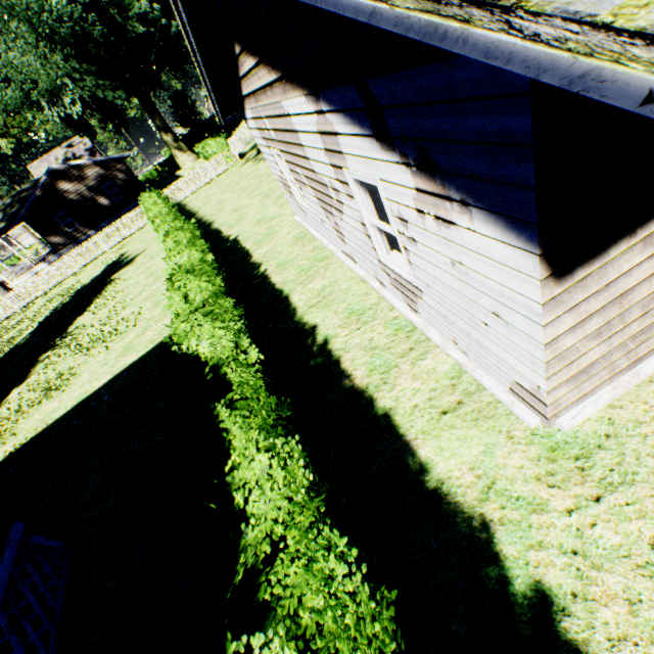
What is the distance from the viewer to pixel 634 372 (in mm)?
3467

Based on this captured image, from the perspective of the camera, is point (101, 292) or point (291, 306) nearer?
point (291, 306)

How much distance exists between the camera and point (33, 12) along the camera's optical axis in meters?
22.7

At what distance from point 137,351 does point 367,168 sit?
9.17m

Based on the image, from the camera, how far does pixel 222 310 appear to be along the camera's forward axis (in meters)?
5.30

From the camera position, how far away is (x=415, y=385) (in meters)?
4.77

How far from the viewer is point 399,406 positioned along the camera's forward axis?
4656 millimetres

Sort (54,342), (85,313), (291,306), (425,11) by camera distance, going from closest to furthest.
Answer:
(425,11) → (291,306) → (54,342) → (85,313)

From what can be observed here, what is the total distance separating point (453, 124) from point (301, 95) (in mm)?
2968

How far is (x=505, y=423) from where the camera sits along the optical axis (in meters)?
3.87

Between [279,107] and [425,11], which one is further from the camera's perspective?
[279,107]

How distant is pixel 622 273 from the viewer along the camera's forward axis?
2.56 metres

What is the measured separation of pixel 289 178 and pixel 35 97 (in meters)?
35.9

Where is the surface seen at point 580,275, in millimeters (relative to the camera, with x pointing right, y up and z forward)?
(1861, 378, 2396)

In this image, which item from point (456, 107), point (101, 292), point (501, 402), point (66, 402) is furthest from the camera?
point (101, 292)

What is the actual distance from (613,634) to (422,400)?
260cm

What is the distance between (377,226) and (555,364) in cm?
276

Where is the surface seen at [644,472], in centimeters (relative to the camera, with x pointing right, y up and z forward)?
(294, -135, 303)

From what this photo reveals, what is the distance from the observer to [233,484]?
9.33ft

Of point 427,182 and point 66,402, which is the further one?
point 66,402

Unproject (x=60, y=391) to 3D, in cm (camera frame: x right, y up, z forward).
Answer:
(-845, -206, 1038)

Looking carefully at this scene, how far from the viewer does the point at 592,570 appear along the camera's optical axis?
2.75 m

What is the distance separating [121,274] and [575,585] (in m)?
21.1
